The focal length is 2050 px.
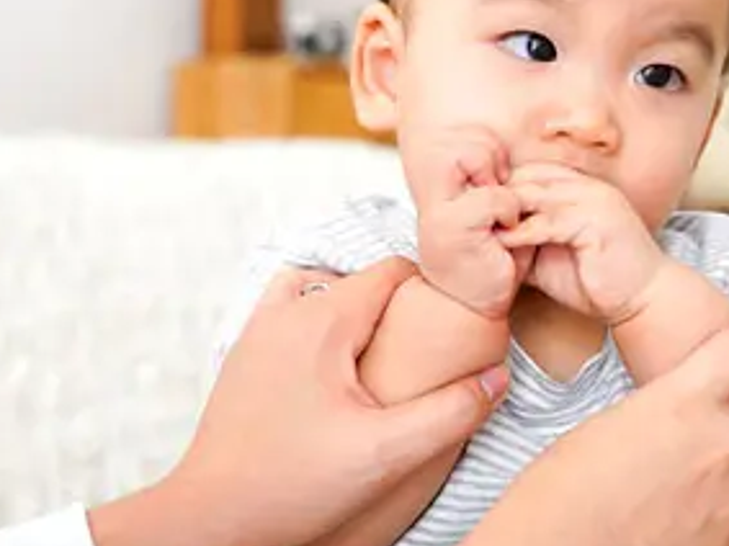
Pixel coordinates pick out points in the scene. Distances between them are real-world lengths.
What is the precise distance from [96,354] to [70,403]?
6 centimetres

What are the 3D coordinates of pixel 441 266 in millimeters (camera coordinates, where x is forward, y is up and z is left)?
(873, 3, -32)

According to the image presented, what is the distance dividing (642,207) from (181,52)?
2.99m

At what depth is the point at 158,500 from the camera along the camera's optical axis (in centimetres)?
94

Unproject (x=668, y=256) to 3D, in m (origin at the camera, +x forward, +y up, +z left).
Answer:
(0.92, 0.01, -0.13)

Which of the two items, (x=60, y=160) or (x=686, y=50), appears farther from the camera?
(x=60, y=160)

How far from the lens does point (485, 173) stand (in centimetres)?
89

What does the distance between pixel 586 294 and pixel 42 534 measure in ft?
0.91

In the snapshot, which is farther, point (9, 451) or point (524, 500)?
point (9, 451)

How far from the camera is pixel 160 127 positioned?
3.83 m

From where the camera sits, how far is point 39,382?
1606mm

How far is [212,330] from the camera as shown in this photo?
173 centimetres

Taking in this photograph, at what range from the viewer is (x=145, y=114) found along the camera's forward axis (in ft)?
12.4

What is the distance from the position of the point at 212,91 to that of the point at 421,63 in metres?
2.79

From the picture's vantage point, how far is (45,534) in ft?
3.10

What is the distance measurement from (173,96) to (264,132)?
0.96 ft

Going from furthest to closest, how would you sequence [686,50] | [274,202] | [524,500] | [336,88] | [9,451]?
[336,88] → [274,202] → [9,451] → [686,50] → [524,500]

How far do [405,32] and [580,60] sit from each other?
0.31 feet

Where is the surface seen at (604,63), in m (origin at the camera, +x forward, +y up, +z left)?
(0.90, 0.09, -0.10)

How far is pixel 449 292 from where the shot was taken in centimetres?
88

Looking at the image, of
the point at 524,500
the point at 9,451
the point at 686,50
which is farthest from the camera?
the point at 9,451

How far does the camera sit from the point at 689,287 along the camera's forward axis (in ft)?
2.82

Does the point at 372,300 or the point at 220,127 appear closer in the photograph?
the point at 372,300
